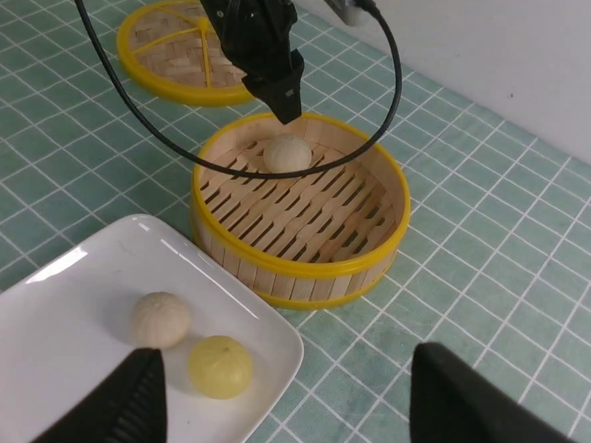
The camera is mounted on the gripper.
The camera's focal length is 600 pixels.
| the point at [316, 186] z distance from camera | 67.3 cm. |
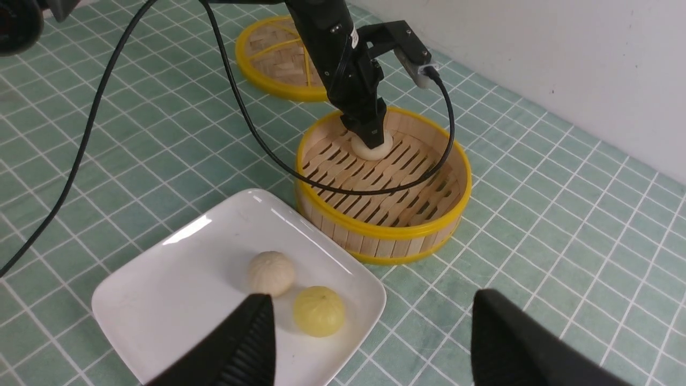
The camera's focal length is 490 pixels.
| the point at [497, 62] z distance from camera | 86.2 cm. |
